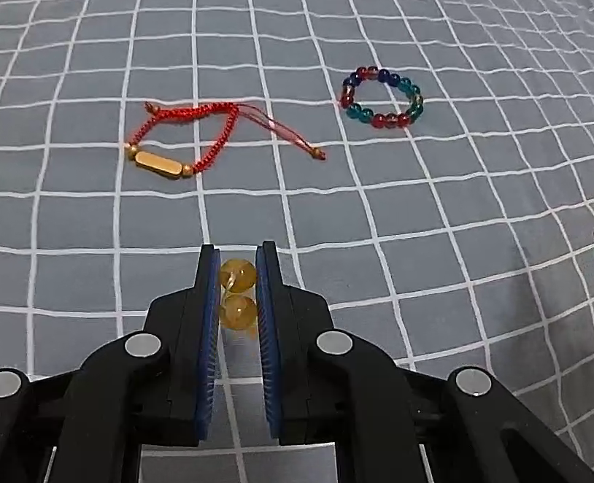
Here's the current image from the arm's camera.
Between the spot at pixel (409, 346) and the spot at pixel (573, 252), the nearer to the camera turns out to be the spot at pixel (409, 346).
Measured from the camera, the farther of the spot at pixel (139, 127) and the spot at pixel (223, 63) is the spot at pixel (223, 63).
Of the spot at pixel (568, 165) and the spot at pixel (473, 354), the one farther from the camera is the spot at pixel (568, 165).
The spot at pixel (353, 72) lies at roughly three hundred twenty-eight millimetres from the camera.
